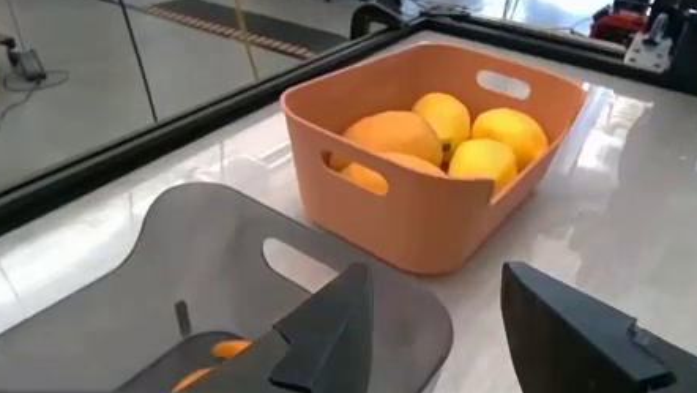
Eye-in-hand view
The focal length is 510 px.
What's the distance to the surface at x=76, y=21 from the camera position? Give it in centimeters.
350 centimetres
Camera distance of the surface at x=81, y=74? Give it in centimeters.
276 centimetres
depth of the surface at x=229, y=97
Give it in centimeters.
47 centimetres
